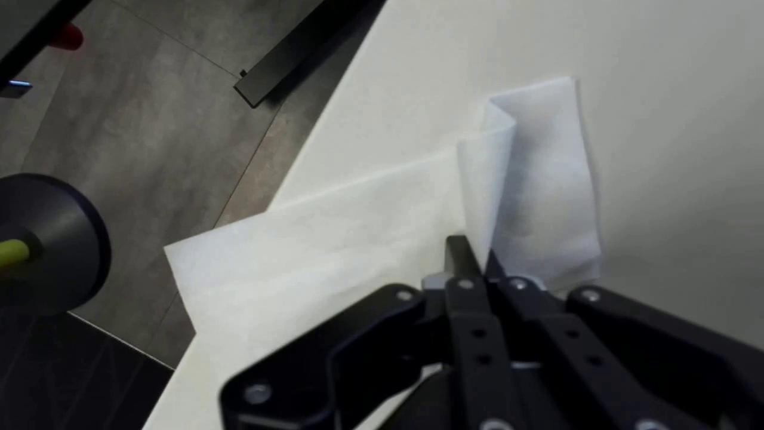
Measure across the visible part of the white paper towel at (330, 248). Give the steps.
Actual size ≈ 16.9 cm
Opposite edges: (181, 295), (587, 168)
Apparent size = √((587 − 181)² + (295 − 168)²) = 425 px
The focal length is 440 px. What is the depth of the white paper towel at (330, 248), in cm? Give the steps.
Distance = focal length × actual size ÷ apparent size = 440 × 16.9 ÷ 425 = 17.5 cm
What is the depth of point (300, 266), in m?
0.177
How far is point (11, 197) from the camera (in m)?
1.152
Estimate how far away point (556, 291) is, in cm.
17.9
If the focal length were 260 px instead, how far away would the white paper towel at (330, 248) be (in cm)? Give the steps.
Distance = focal length × actual size ÷ apparent size = 260 × 16.9 ÷ 425 = 10.3 cm
